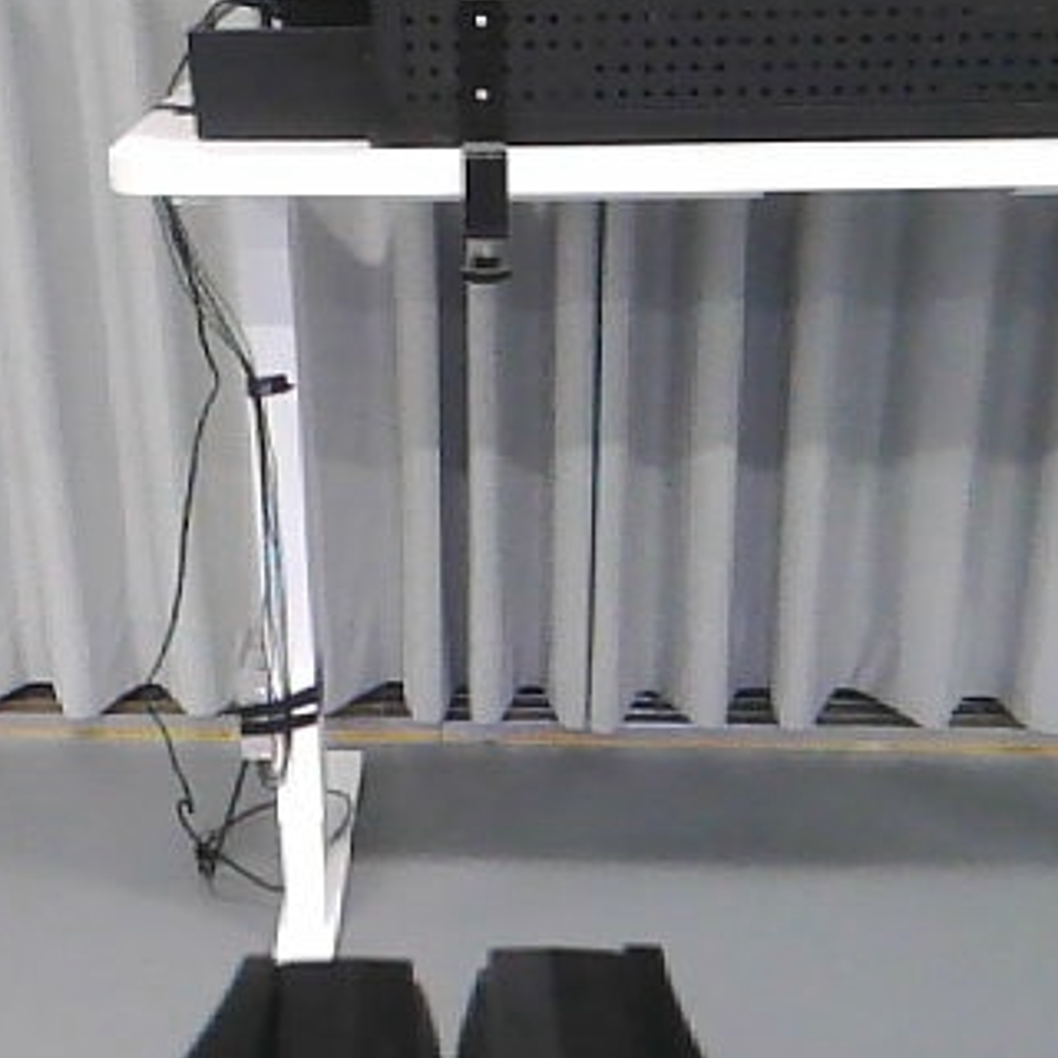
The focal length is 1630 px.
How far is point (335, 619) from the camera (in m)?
2.068
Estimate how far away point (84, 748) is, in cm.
206.5
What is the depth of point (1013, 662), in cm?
205.3
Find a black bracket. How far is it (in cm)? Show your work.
Position in the image: (481, 24)
Endpoints: (479, 1), (488, 281)
Size in the image = √((488 - 479)² + (281 - 1)²) = 280 px
True size ≈ 17.9 cm
Depth = focal length · true size / size in the image = 1630 · 17.9 / 280 = 104.2 cm
